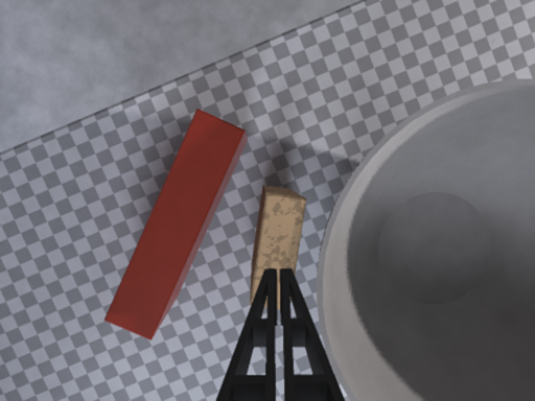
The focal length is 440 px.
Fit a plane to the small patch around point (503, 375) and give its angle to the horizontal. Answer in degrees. 60°.
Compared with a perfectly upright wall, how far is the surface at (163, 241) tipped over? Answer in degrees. 90°.
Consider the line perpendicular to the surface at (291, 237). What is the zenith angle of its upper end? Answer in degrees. 0°.
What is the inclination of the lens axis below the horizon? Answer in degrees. 86°.
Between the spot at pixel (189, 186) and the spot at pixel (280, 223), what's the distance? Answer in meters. 0.047 m.
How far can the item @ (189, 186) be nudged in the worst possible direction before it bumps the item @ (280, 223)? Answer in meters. 0.019 m.
